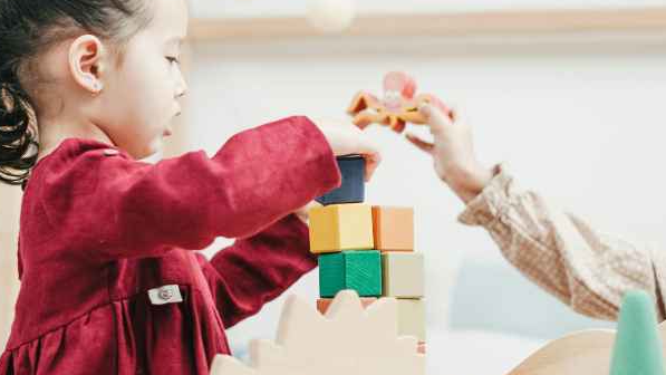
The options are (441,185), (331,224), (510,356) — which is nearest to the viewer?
(331,224)

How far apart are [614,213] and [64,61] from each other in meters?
1.20

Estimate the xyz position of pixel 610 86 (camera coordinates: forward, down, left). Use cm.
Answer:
(200, -16, -44)

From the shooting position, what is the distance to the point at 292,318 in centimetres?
74

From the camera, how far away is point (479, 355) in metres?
1.71

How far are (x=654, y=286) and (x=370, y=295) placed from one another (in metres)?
0.59

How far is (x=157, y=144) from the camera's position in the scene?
104 centimetres

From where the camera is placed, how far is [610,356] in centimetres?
83

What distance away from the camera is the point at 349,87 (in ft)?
6.84

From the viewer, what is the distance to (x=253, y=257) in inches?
43.0

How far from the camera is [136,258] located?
3.03 feet

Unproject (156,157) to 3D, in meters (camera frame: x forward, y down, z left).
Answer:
(2.08, -0.05, 0.28)

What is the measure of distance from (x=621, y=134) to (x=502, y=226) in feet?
2.36

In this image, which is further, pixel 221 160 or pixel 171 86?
pixel 171 86

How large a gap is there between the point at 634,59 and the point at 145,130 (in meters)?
1.17

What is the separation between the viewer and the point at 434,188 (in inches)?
81.2

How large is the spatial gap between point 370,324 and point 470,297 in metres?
1.16

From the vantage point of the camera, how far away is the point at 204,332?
38.2 inches

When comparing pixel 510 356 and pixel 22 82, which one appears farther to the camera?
pixel 510 356

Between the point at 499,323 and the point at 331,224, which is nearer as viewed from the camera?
the point at 331,224

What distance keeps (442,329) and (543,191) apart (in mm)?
278

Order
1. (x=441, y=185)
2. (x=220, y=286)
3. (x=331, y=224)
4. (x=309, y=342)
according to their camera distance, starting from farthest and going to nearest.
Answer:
1. (x=441, y=185)
2. (x=220, y=286)
3. (x=331, y=224)
4. (x=309, y=342)

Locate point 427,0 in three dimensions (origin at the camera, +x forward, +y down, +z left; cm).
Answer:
(208, -30, -15)
